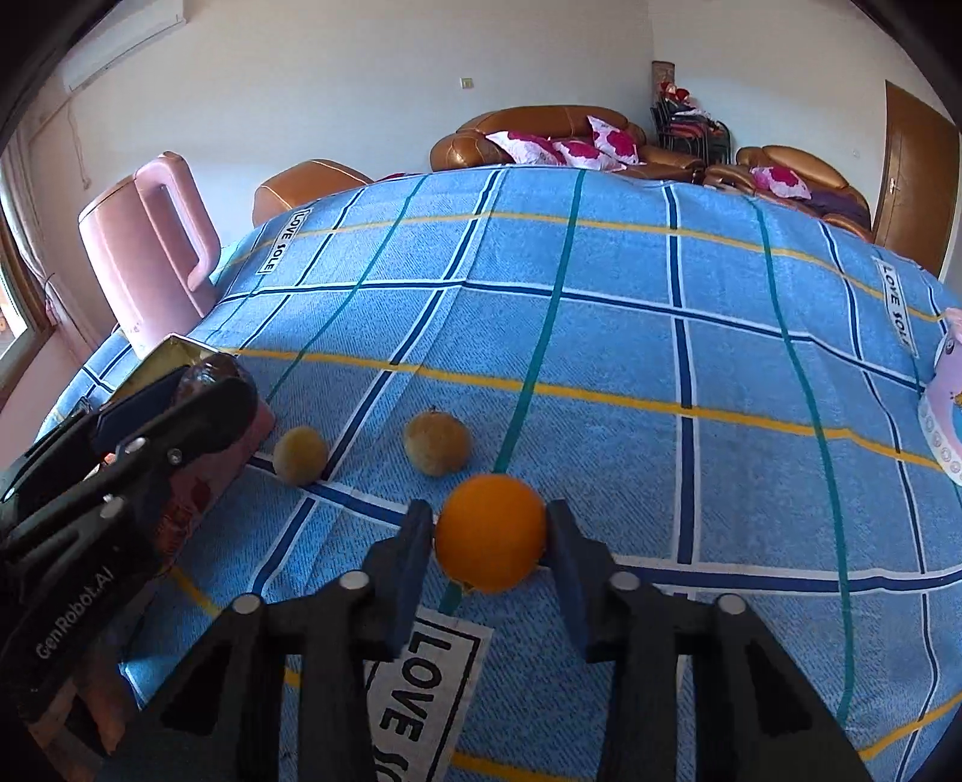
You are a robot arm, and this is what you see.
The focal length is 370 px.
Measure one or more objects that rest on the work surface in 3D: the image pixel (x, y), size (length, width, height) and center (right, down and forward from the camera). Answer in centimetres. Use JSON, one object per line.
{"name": "small brown fruit", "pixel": [436, 443], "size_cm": [2.5, 2.2, 1.9], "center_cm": [-1.7, 2.3, 14.5]}
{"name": "small brown fruit", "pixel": [300, 456], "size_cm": [2.6, 1.9, 1.8], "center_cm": [-8.1, 3.1, 15.2]}

